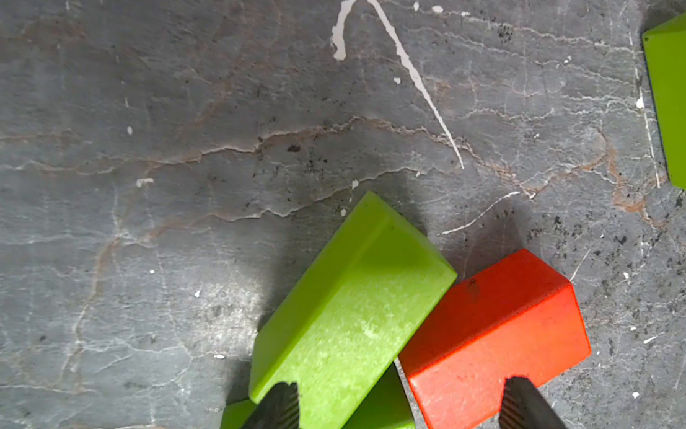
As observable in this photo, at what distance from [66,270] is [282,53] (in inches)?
3.45

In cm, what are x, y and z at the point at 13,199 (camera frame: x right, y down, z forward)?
(-9.0, -0.5, 13.1)

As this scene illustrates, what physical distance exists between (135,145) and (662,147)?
0.622 feet

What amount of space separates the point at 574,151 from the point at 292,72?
0.106 m

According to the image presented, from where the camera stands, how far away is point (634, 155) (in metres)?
0.150

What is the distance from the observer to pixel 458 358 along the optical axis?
5.05 inches

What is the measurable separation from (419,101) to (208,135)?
0.067m

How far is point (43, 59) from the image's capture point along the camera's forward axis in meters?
0.122

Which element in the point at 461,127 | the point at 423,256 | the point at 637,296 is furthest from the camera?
the point at 637,296

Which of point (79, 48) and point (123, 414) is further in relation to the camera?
point (123, 414)

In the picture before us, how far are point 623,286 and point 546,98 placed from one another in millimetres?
86

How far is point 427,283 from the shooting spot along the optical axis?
120 mm

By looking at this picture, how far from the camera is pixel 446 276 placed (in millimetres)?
120

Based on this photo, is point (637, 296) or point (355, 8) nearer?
point (355, 8)

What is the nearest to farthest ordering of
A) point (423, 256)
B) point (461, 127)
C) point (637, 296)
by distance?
1. point (423, 256)
2. point (461, 127)
3. point (637, 296)

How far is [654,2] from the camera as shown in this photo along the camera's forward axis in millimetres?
134

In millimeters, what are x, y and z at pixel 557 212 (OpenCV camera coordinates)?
(84, -1, 152)

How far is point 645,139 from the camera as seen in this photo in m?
0.148

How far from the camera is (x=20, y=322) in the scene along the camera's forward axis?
14.0 centimetres

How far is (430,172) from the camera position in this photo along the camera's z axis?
142mm

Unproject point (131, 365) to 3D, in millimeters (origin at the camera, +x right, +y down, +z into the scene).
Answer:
(-66, 44, 148)

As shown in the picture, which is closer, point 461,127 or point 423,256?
point 423,256

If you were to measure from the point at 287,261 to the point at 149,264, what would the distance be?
0.041 meters
